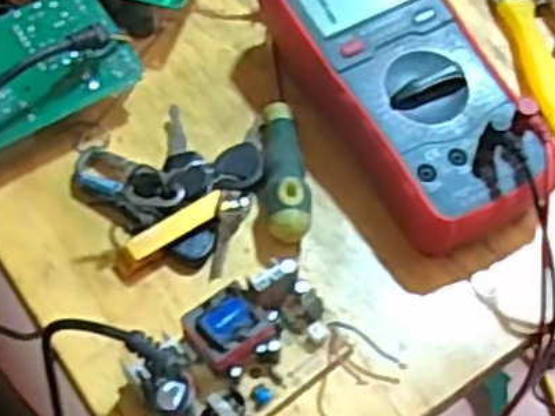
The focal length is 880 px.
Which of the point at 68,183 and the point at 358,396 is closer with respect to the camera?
the point at 358,396

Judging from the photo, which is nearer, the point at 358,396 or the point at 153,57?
the point at 358,396

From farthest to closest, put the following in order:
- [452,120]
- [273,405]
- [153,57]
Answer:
[153,57], [452,120], [273,405]

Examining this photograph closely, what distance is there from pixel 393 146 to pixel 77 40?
17.1 centimetres

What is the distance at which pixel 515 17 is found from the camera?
0.533 m

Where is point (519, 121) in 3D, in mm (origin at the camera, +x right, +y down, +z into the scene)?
(123, -44, 441)

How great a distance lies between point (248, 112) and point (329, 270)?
0.356ft

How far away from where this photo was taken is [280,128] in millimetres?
480

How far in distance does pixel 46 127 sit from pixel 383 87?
17.7cm

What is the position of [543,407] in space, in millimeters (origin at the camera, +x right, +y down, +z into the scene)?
(294, 220, 967)

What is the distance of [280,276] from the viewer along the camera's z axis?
0.413 m

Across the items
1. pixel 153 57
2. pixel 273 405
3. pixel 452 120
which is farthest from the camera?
pixel 153 57

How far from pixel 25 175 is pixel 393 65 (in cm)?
20.3

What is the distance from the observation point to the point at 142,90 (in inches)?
20.01

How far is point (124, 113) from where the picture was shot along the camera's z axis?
19.66 inches

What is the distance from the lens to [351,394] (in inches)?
16.33

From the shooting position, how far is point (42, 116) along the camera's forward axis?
466 millimetres

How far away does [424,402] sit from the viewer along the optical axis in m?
0.415

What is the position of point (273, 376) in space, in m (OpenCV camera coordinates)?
(-0.002, 0.079, 0.414)

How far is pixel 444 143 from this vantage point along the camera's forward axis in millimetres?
444

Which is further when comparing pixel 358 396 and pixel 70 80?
pixel 70 80

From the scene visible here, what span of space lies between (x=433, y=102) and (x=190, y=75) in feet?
0.480

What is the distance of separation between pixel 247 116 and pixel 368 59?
0.079m
